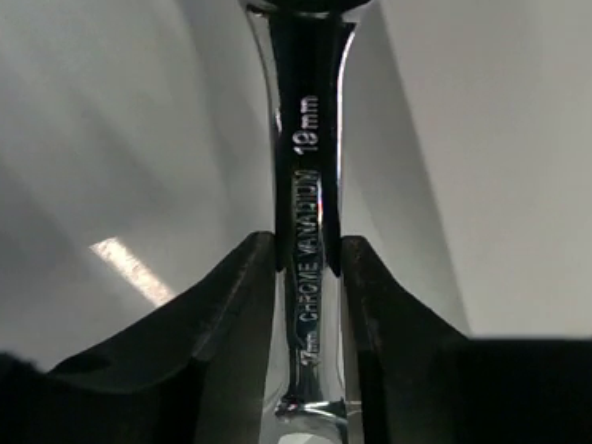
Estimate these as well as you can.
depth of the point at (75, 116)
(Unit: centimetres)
12.6

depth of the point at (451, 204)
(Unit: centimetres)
21.3

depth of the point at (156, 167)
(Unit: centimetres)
14.2

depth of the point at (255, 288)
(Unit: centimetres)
12.2

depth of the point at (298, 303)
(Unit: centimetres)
13.7

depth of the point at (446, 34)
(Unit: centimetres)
17.7

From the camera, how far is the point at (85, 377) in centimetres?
6.7

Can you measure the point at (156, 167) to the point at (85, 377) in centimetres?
8.0

